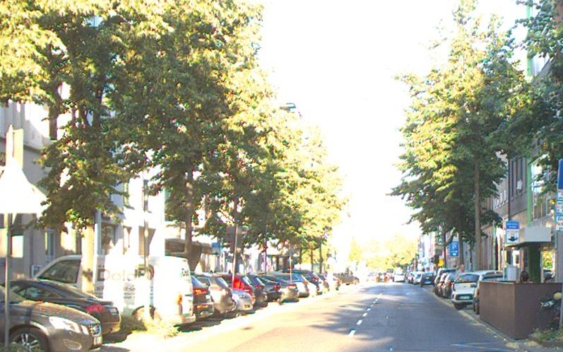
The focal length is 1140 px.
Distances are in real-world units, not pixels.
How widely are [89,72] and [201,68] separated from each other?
2445mm

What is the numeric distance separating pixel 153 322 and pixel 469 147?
1009 inches

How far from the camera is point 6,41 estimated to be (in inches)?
625

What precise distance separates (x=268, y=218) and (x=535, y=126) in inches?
1152

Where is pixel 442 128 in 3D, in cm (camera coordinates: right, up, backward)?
(713, 199, -5036)

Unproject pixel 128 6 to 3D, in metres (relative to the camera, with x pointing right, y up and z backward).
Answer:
(-2.08, 2.22, -16.36)

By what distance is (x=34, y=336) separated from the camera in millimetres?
18869

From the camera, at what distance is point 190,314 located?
2984cm

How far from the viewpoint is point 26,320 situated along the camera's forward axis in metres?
19.0

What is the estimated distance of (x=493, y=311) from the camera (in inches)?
1288

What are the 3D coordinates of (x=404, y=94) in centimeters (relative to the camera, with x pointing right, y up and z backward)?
(561, 356, -5218)

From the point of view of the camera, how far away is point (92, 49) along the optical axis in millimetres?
27381

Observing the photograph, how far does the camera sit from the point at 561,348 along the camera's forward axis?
73.2ft

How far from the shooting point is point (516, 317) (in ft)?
84.8

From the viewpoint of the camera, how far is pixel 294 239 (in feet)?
241
